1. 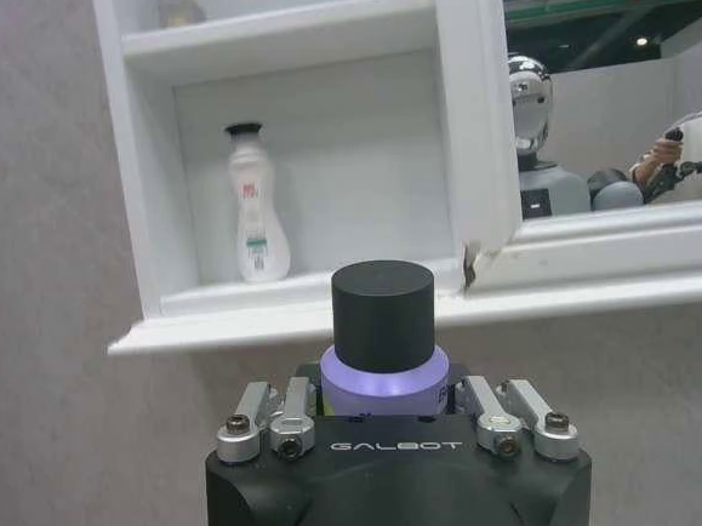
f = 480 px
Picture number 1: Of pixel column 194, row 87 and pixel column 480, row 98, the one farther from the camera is pixel column 194, row 87.
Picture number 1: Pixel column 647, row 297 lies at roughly 375 mm from the camera.
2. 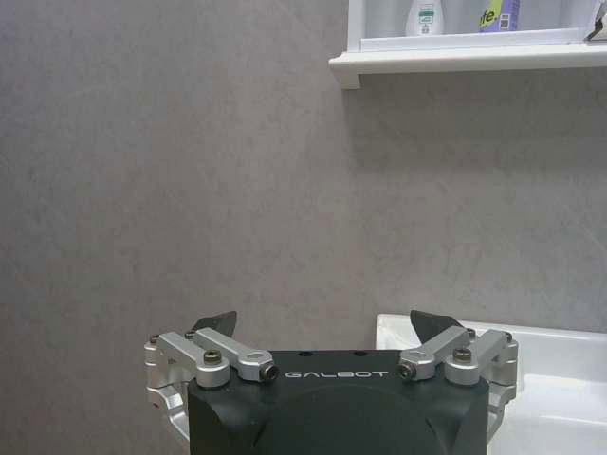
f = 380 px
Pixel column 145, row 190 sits 674 mm from the camera.
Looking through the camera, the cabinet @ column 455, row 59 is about 424 mm away.
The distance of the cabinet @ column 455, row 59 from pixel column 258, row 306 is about 492 mm.
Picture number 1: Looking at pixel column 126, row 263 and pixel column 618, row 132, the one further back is pixel column 126, row 263.
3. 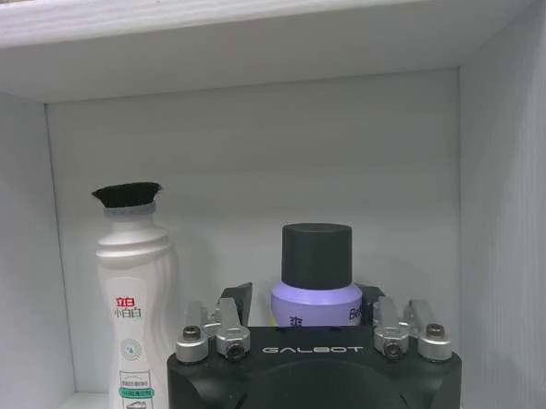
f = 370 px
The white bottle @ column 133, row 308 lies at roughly 196 mm from the camera.
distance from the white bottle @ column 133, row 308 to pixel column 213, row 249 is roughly 68 mm
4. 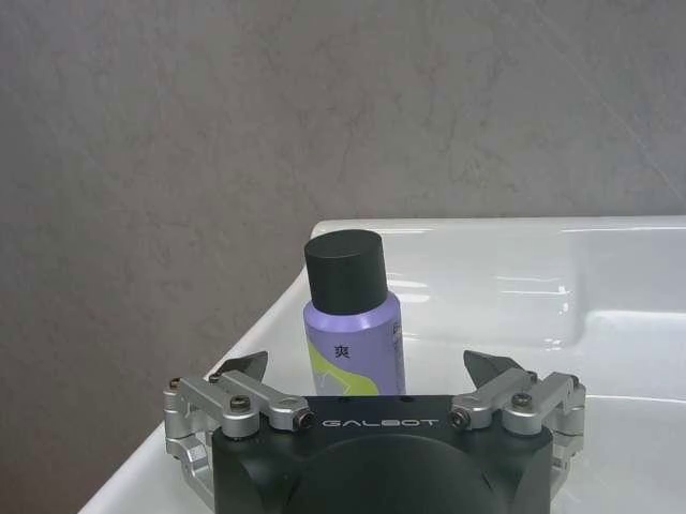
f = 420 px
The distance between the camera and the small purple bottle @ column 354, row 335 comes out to 173 mm.
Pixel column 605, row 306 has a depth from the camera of 320 mm.
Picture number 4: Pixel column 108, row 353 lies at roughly 583 mm from the camera.
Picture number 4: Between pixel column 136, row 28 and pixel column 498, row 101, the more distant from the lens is pixel column 136, row 28.
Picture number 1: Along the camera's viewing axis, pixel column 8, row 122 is 577 mm out.
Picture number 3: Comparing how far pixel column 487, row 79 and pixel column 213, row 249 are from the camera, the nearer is pixel column 487, row 79.
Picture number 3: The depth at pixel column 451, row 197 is 222 mm.
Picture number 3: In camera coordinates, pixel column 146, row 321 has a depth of 198 mm.
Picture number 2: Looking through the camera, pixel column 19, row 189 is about 724 mm away.
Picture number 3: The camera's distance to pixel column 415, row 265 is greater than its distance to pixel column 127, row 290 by 33 mm.
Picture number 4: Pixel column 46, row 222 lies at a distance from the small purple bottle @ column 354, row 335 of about 502 mm.
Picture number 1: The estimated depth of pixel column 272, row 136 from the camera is 525 mm.
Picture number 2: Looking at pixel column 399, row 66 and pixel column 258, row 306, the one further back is pixel column 258, row 306.
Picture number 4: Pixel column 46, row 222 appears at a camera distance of 507 mm.
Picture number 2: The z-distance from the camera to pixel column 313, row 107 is 586 mm.
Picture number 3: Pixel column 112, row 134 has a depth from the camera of 255 mm.
